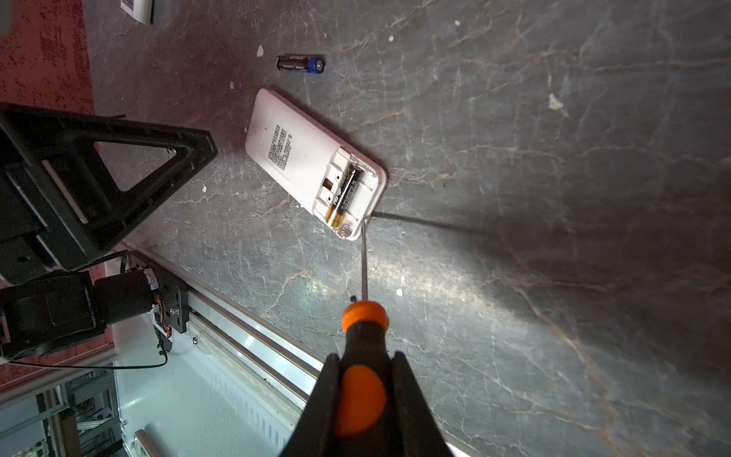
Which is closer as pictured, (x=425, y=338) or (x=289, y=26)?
(x=425, y=338)

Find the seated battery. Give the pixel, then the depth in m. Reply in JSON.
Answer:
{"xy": [346, 190], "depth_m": 0.174}

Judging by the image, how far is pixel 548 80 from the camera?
4.57 inches

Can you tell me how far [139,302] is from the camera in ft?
1.185

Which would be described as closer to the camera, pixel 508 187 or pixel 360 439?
pixel 360 439

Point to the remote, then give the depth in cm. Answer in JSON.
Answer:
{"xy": [292, 154], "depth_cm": 18.8}

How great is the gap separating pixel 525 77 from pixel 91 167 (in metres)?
0.212

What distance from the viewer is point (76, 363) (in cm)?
54.9

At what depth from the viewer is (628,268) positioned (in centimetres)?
10.9

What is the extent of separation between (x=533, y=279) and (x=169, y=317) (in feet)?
1.477

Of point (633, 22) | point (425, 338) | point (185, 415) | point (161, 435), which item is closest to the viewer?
point (633, 22)

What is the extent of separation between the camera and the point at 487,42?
0.418ft

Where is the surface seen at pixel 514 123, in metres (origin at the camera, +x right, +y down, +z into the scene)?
(0.075, -0.045, 0.125)

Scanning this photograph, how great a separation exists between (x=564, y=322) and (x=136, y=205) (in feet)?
0.729

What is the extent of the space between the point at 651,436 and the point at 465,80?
174 mm

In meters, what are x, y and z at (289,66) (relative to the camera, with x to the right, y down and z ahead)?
(-0.054, -0.109, 0.192)

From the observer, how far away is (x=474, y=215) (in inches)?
5.51

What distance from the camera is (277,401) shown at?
25.8cm

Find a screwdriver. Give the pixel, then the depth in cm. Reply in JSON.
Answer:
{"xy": [362, 375], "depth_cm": 7.2}

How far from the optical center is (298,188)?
192 mm
